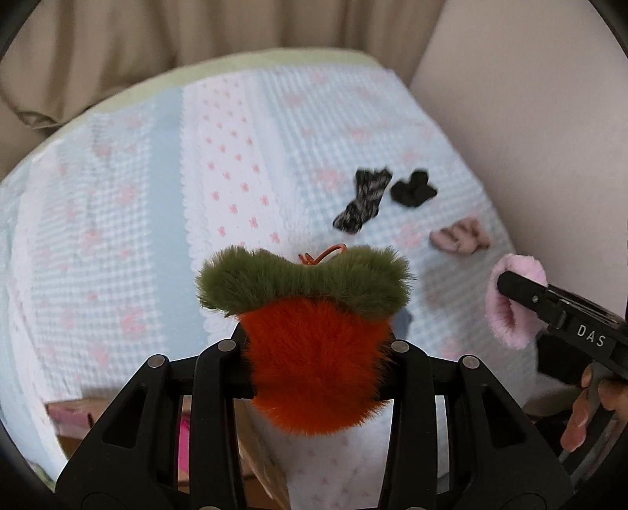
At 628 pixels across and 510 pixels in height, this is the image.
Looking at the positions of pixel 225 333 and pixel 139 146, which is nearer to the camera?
pixel 225 333

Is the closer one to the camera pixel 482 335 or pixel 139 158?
pixel 482 335

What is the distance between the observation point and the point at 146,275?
11.73 inches

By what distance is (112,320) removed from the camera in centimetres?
26.5

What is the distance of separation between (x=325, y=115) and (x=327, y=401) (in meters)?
0.48

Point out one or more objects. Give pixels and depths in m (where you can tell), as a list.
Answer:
- beige wall (529,117)
- white bow-print strip (235,176): 0.367 m
- grey plush (402,323): 0.307 m

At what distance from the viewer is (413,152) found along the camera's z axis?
41.9 cm

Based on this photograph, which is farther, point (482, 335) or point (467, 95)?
point (467, 95)

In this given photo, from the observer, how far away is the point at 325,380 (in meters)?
0.07

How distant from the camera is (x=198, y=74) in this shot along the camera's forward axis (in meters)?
0.45

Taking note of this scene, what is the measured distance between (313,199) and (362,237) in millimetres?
95

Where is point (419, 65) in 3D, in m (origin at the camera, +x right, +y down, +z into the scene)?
(0.346, -0.584, 0.564)

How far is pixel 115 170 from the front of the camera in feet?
1.16

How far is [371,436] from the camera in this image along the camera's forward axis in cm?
24.8

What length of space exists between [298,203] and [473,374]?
327 mm

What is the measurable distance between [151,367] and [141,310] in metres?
0.30

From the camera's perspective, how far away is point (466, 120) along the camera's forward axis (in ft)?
1.65

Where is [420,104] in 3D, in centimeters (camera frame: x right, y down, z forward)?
(35.9, -46.9, 64.6)
